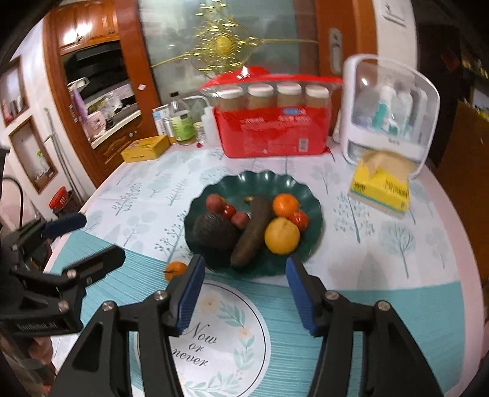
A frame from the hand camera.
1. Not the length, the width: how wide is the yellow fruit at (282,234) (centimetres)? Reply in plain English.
The yellow fruit at (282,234) measures 5.1 cm across.
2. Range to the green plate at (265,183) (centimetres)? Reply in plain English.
The distance from the camera to the green plate at (265,183) is 38.8 cm.
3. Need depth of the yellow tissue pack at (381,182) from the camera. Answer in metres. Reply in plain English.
Looking through the camera, the yellow tissue pack at (381,182) is about 0.290 m away.
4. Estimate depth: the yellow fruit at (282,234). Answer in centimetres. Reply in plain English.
The yellow fruit at (282,234) has a depth from the camera of 25.1 cm.
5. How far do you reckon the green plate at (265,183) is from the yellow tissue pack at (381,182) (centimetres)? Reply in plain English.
The actual distance between the green plate at (265,183) and the yellow tissue pack at (381,182) is close to 24.2 cm.
